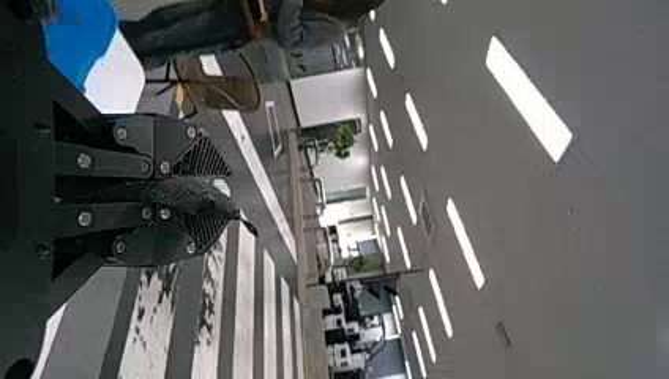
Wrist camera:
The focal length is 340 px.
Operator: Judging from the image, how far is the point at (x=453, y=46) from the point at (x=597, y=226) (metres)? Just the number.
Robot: 2.79
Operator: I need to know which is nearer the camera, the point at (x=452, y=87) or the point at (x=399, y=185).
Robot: point at (x=452, y=87)
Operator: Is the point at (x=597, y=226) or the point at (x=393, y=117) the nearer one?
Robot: point at (x=597, y=226)
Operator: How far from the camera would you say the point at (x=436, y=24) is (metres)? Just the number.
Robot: 4.56
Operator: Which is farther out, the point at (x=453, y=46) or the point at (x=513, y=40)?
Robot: point at (x=453, y=46)
